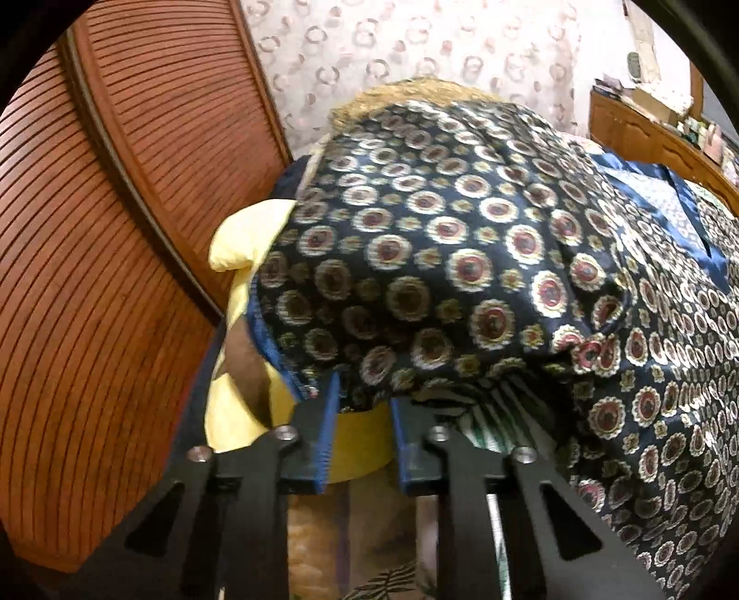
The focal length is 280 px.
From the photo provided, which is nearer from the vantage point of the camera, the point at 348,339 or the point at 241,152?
the point at 348,339

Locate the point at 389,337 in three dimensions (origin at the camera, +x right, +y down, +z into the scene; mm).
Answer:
(10, 10, 107)

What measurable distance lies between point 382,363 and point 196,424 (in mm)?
458

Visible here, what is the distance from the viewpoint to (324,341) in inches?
4.64

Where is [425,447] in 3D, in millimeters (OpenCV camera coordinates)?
(18, 39, 73)

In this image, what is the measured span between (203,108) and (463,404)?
86.6 cm

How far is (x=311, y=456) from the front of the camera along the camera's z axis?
6.7 centimetres

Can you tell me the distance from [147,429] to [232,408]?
1.260ft

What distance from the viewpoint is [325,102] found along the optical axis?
1.61 metres

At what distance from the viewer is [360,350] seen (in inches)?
4.42

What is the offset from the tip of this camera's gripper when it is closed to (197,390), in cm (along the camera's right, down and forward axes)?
(-30.5, 11.4, 31.8)

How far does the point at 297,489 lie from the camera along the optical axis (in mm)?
61

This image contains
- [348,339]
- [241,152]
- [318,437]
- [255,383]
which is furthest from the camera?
[241,152]

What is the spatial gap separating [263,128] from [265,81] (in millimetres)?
227

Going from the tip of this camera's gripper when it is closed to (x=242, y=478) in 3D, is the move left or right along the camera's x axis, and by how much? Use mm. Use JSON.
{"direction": "left", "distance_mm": 29}

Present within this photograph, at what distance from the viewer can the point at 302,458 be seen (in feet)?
0.22

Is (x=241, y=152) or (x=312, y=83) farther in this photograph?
(x=312, y=83)

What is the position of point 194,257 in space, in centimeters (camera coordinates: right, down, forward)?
(-39.0, -12.2, 57.1)

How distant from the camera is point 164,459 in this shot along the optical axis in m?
0.43

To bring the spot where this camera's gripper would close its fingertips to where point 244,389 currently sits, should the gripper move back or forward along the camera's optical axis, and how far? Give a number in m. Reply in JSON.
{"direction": "forward", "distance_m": 0.091}

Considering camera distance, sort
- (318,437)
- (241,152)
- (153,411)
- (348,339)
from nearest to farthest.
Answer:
(318,437) < (348,339) < (153,411) < (241,152)

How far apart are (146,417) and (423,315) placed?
596 millimetres

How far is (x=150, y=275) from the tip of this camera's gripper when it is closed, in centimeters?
57.2

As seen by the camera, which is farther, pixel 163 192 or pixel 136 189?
pixel 163 192

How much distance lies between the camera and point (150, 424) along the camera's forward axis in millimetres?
424

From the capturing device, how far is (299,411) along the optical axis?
8.7 centimetres

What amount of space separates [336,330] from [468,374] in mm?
55
